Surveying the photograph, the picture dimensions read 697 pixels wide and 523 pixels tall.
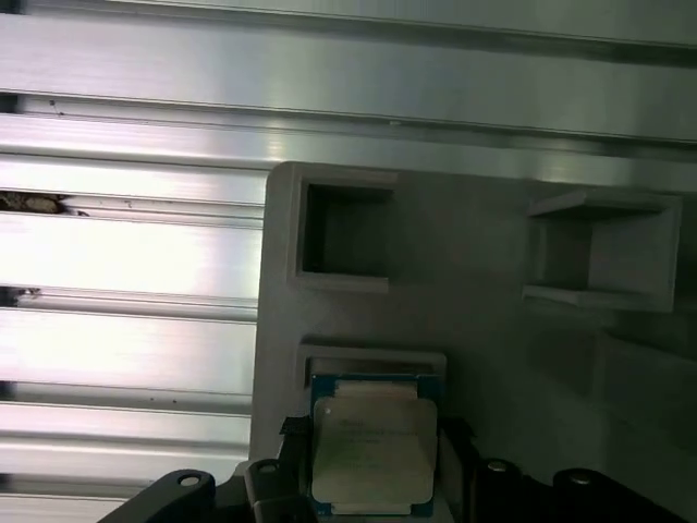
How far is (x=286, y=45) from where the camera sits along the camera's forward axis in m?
0.17

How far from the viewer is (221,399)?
0.18 meters

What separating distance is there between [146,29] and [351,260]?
0.13 metres

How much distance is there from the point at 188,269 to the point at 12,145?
0.288 ft

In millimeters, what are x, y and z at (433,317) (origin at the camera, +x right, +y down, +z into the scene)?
(35, 21, 175)

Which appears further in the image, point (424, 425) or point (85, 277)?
point (85, 277)

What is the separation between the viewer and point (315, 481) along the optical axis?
14.2 centimetres

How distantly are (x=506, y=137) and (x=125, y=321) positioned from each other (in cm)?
17.7

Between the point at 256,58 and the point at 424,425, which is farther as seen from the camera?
the point at 256,58

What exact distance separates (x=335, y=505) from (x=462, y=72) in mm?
172

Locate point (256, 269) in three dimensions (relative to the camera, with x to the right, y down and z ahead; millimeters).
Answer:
(-38, 1, 179)

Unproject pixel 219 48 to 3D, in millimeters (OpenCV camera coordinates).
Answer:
(-53, -89, 175)

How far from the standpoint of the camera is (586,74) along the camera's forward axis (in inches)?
7.05

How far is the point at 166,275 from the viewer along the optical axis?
0.18m

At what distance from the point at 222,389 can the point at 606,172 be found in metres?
0.19

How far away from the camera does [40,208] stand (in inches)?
7.00

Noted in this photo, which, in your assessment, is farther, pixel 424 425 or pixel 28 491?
pixel 28 491

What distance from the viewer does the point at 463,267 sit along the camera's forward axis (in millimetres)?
175

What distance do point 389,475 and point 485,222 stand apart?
10.2cm

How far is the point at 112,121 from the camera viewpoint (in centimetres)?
17.6

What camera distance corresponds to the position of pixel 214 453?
0.600ft
